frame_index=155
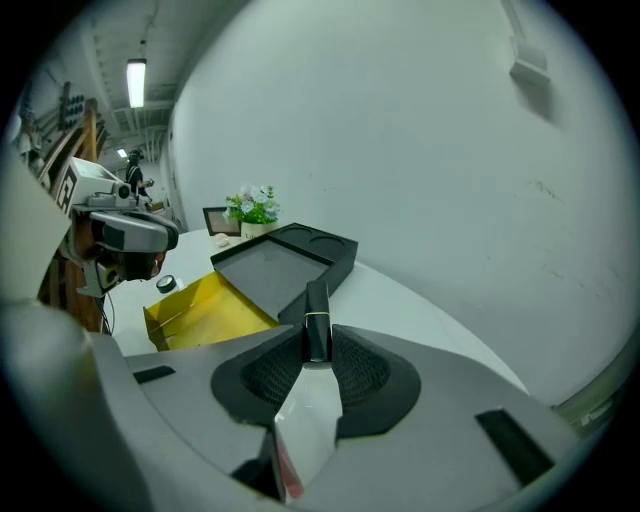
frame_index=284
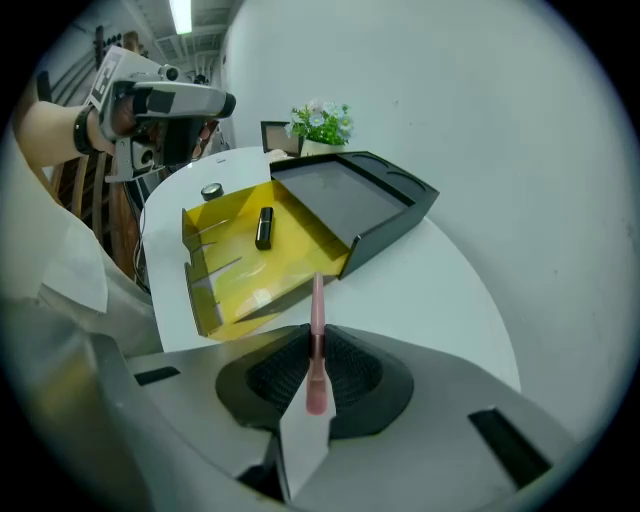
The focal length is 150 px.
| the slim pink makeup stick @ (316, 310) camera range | 12.2cm |
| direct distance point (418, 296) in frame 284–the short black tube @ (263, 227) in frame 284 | 24.5cm |
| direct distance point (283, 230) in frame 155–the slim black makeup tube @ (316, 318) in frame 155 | 30.8cm |
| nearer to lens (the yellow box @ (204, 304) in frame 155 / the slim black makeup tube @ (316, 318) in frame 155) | the slim black makeup tube |
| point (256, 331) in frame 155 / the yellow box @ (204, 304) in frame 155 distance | 12.9cm |
